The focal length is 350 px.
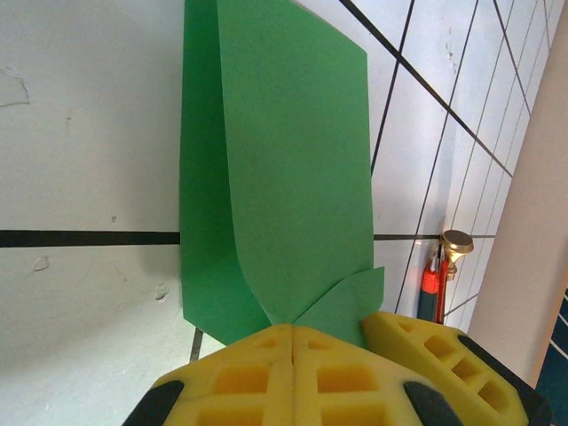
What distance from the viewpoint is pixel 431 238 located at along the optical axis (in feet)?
1.015

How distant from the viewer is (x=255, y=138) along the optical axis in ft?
0.336

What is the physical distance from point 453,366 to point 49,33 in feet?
0.535

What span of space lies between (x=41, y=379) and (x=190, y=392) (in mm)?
54

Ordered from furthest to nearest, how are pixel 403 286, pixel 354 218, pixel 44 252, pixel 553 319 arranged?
pixel 553 319 → pixel 403 286 → pixel 354 218 → pixel 44 252

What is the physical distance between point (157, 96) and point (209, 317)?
2.66 inches

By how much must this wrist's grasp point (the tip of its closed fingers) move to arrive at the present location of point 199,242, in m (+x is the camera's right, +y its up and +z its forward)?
(-0.026, 0.026, 0.010)

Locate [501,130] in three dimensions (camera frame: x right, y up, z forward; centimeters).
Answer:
(26.9, 10.4, 42.6)

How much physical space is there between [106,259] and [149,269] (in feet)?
0.045

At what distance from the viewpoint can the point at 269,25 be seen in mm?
107

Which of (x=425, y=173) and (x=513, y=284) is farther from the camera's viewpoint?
(x=513, y=284)

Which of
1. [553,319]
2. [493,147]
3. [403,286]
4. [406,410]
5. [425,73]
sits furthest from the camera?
[553,319]

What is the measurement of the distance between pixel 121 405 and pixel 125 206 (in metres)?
0.063

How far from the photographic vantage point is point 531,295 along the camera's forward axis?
590 mm

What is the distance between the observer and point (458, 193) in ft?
1.116

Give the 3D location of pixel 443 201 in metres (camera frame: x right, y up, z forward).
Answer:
(0.142, 0.012, 0.309)

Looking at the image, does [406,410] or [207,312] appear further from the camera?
[207,312]

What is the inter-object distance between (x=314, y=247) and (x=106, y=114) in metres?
0.077

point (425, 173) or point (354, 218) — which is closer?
point (354, 218)

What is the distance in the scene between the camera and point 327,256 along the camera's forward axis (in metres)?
0.134

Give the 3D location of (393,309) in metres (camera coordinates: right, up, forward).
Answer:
(0.088, -0.075, 0.278)

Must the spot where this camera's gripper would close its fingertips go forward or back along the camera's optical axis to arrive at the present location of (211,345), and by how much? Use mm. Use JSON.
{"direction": "forward", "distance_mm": 38}

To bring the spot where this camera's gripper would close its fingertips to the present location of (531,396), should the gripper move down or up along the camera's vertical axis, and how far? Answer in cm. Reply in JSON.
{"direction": "down", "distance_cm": 3.3}

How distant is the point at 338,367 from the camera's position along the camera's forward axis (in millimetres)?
71

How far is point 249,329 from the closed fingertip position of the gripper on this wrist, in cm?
1.7

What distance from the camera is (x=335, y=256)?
13.8cm

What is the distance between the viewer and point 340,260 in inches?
5.59
